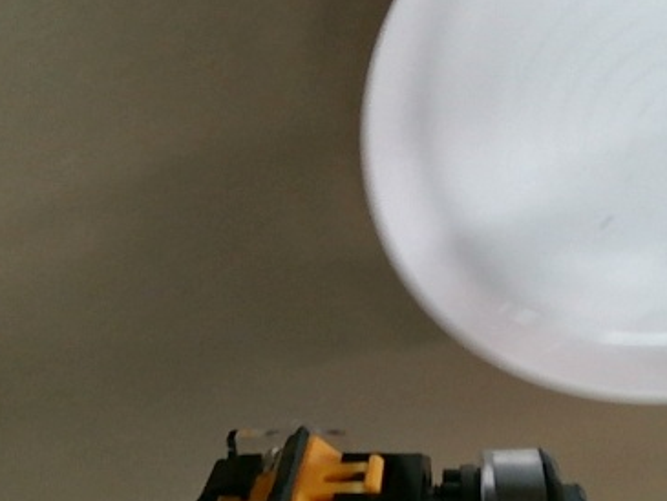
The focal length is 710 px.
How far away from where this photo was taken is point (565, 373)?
9.21 inches

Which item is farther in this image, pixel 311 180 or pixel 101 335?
pixel 101 335

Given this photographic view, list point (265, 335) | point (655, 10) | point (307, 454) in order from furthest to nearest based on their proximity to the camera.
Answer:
point (265, 335) → point (655, 10) → point (307, 454)

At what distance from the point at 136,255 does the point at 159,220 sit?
18mm

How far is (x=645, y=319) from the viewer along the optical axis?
0.759 feet

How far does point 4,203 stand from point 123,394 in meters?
0.090

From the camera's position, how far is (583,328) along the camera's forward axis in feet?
0.773

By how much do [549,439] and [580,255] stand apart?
0.094 m

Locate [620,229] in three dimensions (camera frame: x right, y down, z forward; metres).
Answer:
(0.091, -0.007, 0.214)

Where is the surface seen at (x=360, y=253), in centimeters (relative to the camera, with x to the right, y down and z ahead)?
(1.0, 0.1, 24.0)

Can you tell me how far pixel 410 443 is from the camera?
0.950 feet

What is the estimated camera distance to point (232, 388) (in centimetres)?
28.6

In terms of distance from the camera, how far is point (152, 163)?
0.233 m

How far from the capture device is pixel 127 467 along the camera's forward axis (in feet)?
1.065

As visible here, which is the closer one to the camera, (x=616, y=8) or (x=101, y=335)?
(x=616, y=8)

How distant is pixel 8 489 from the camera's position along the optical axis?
347 mm

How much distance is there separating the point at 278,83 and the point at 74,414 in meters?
0.177

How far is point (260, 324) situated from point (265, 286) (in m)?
0.018

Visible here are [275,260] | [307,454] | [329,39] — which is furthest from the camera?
[275,260]

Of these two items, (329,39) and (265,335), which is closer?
(329,39)

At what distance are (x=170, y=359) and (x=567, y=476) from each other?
16.9 centimetres

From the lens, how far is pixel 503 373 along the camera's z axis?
0.260 meters

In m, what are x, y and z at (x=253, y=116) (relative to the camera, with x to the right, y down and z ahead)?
(-0.024, -0.040, 0.218)
